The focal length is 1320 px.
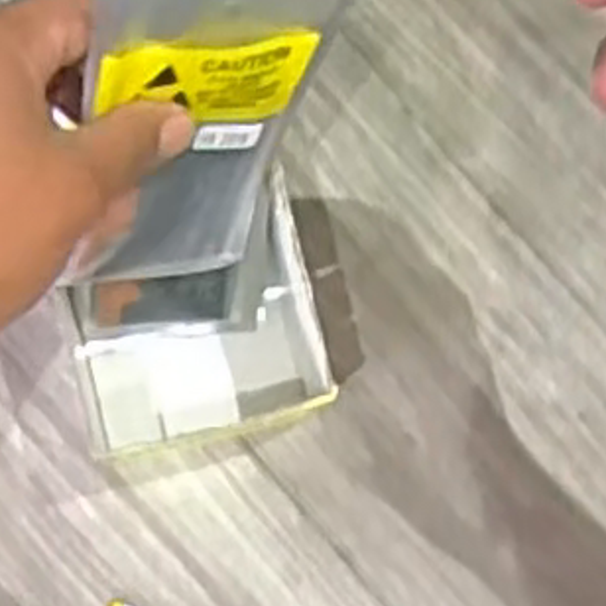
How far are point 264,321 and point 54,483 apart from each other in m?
0.115

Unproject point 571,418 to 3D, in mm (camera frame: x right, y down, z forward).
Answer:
(115, 50, 577)

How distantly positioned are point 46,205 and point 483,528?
0.283 meters

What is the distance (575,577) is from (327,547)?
0.106m

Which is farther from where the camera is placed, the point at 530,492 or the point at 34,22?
the point at 530,492

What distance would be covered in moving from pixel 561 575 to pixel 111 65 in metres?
0.302

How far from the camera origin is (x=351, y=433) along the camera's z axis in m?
0.571

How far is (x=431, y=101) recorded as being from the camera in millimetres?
592

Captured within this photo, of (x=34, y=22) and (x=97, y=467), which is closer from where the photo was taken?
(x=34, y=22)

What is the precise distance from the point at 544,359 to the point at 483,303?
0.035 meters

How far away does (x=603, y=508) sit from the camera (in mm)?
572

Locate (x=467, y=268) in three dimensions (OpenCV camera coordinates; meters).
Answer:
(0.071, -0.014, 0.585)

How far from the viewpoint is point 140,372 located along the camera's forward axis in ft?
1.847

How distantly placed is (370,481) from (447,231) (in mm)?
114

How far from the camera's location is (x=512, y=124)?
1.938 feet

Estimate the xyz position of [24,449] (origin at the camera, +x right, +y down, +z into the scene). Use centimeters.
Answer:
(-12.0, 6.3, 55.8)

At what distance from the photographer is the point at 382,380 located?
1.885 feet

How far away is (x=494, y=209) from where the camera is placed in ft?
1.934

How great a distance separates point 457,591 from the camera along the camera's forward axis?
0.562 metres

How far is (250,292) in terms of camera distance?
56.2 centimetres
